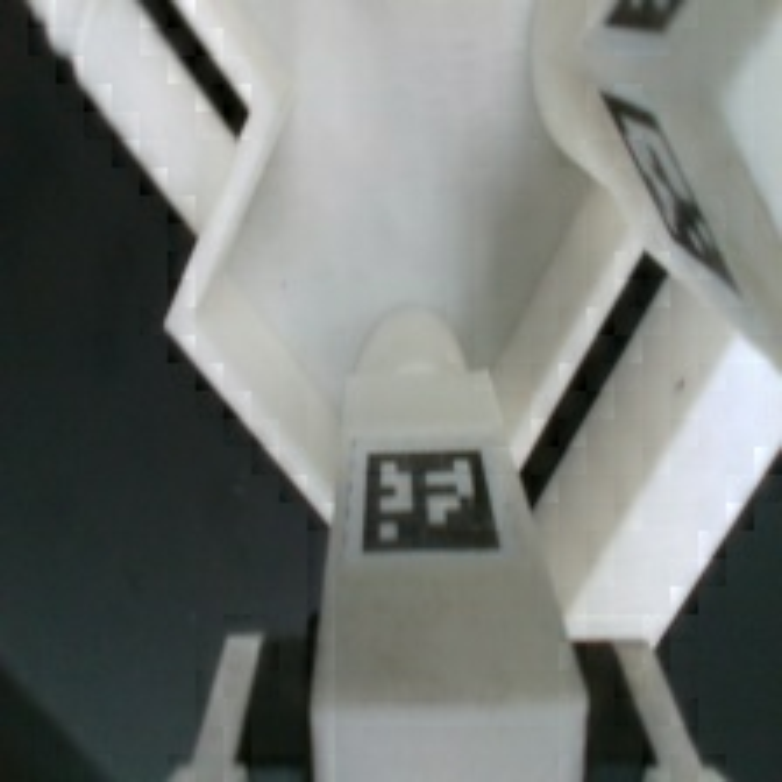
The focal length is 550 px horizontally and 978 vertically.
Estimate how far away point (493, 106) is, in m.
0.131
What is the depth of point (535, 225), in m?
0.137
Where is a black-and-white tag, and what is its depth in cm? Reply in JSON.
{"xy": [420, 500], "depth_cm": 8.1}
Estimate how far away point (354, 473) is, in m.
0.086
